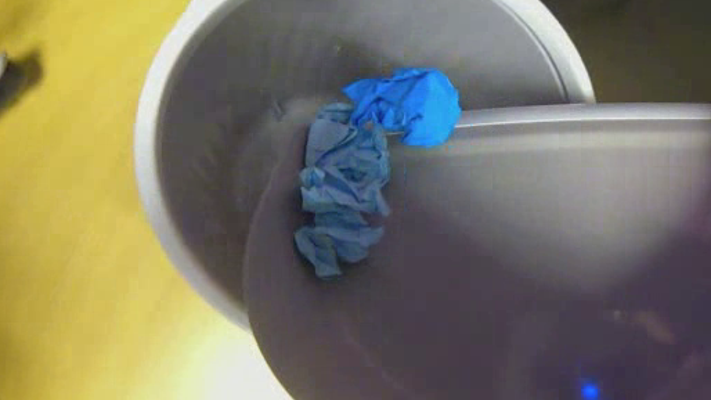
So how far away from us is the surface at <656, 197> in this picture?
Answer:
Approximately 14.1 cm.
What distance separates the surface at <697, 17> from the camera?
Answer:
Approximately 21.4 cm.
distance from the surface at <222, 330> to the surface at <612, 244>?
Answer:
Approximately 35.4 cm.
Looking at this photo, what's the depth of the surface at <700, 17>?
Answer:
Approximately 21.2 cm.
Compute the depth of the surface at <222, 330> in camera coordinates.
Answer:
Approximately 39.1 cm.
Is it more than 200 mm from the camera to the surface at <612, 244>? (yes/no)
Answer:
No.
